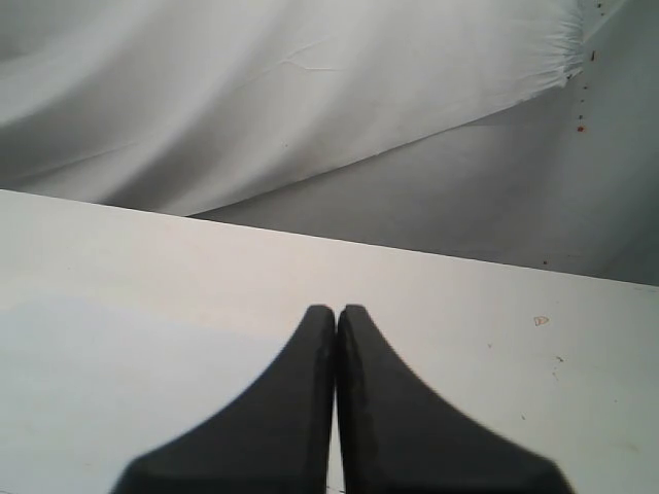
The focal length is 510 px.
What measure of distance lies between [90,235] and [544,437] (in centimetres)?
65.8

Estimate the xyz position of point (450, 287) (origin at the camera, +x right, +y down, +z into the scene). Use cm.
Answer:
(15.3, 7.6, 63.7)

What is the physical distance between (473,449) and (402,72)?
2.902 feet

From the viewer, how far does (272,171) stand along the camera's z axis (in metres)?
1.05

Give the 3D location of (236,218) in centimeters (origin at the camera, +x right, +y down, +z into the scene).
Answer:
(-20.8, -1.9, 114.2)

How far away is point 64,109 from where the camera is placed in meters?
1.14

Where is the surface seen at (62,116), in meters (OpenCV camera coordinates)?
(-0.598, -0.249, 1.152)

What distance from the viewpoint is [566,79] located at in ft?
2.67

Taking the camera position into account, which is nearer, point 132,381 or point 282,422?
point 282,422

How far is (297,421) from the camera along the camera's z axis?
0.07m

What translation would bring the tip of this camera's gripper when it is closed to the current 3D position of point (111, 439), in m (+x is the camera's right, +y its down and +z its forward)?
(-0.167, 0.128, 0.270)

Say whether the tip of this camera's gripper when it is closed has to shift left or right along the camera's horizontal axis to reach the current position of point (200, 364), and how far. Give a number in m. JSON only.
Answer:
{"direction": "left", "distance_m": 0.122}

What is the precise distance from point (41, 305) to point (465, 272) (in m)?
0.51

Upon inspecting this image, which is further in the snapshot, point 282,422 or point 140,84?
point 140,84

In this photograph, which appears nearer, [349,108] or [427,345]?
[427,345]

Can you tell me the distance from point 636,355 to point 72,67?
1133 mm

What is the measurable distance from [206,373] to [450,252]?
650 millimetres

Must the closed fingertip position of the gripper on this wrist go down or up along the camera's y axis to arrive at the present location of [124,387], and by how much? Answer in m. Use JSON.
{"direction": "down", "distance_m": 0.106}

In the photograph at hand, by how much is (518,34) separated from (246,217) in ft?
2.12

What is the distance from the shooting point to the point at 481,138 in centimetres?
89.5

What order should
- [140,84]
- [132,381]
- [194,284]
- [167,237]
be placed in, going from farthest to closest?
[140,84] → [167,237] → [194,284] → [132,381]

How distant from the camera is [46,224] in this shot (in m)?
0.80

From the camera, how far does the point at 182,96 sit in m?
1.04

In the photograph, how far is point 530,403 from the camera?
441mm

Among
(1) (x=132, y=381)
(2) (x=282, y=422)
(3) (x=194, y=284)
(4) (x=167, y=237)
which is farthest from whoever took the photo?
(4) (x=167, y=237)

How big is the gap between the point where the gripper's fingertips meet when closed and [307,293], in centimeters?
49.2

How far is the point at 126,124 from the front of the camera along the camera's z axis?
1115 millimetres
